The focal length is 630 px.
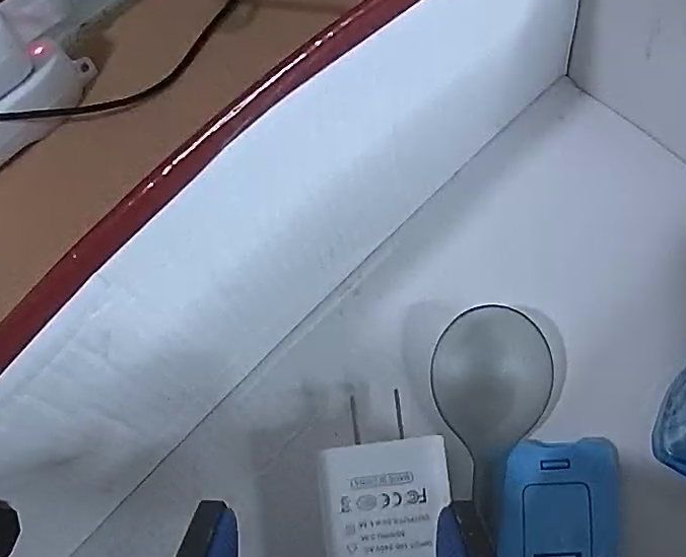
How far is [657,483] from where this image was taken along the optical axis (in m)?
0.17

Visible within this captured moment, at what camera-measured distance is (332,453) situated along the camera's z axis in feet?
0.54

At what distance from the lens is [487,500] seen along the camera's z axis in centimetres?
17.0

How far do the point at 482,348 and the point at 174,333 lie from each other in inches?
3.57

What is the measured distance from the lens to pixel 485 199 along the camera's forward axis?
8.51 inches

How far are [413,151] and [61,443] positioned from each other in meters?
0.13

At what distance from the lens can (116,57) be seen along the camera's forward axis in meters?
0.28

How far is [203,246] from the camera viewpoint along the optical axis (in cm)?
13.7

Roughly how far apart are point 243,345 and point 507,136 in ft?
0.41

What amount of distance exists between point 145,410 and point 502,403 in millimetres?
102

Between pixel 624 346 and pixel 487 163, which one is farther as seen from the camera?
pixel 487 163

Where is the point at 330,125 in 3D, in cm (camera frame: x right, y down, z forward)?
(-0.3, -3.6, 14.4)

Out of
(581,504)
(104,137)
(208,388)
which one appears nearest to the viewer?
(581,504)

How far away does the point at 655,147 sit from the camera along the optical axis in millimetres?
217

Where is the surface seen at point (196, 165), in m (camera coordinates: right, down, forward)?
(-0.028, -0.022, 0.119)

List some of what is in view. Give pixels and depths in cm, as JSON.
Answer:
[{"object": "grey plastic spoon", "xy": [490, 373], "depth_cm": 18.1}, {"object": "blue plastic stand", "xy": [561, 515], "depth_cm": 16.3}, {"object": "white two-pronged plug adapter", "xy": [384, 528], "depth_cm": 15.3}]

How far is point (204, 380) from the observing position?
0.18 meters
